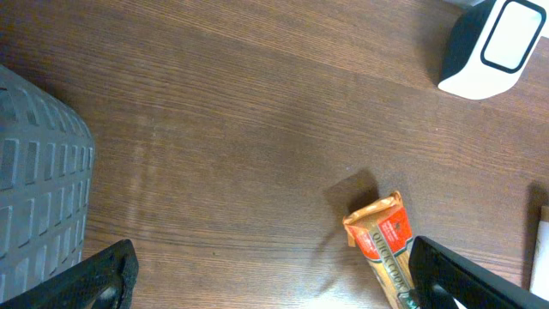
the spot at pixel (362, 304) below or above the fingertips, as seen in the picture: below
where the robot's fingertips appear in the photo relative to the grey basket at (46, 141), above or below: below
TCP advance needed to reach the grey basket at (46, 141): 10.2 cm
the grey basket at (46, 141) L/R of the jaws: left
